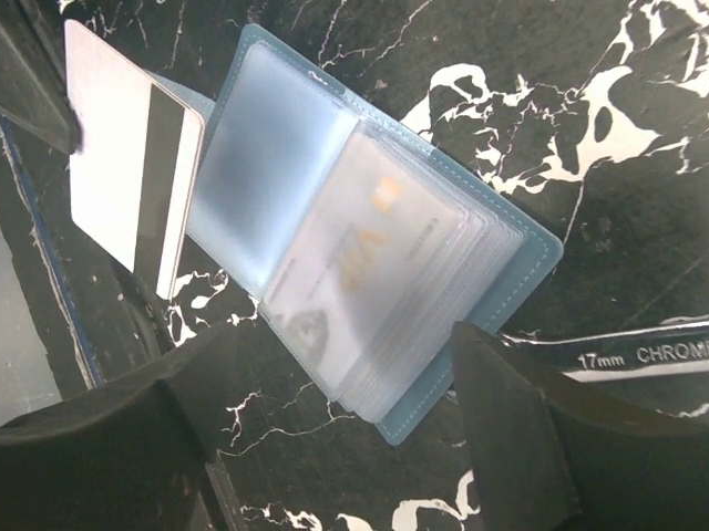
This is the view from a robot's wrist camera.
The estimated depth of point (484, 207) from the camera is 155 mm.
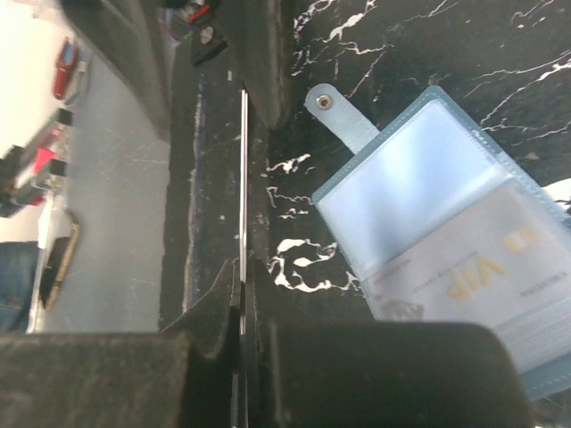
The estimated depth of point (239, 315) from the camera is 88 mm.
